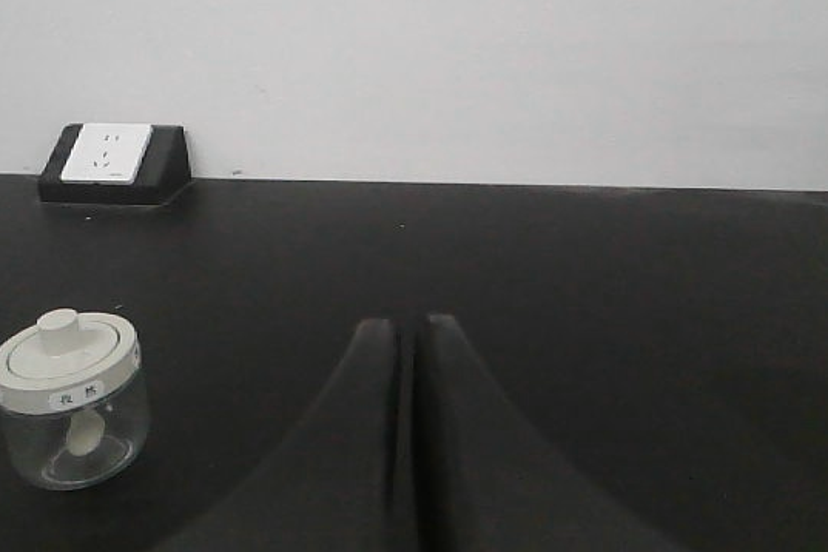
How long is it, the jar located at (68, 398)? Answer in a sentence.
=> The longest measurement of the jar located at (68, 398) is around 10.7cm.
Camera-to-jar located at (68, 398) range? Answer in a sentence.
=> The distance from the camera to the jar located at (68, 398) is 41.9cm.
